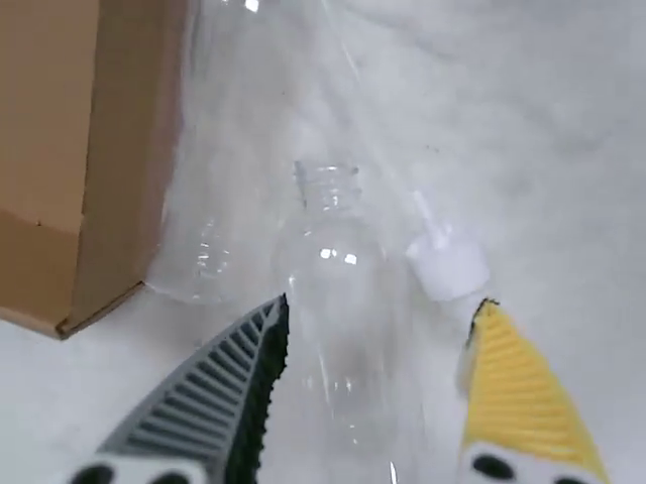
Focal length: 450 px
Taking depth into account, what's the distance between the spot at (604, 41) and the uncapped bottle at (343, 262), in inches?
Around 4.2in, point to point.
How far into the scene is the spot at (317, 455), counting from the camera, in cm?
I'd estimate 19.1cm.
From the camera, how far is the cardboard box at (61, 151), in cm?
About 17.2cm from the camera.
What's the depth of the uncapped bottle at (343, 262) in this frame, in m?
Its depth is about 0.167m.
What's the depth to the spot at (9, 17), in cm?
Depth: 16.2cm.
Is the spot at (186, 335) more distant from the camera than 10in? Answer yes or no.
No
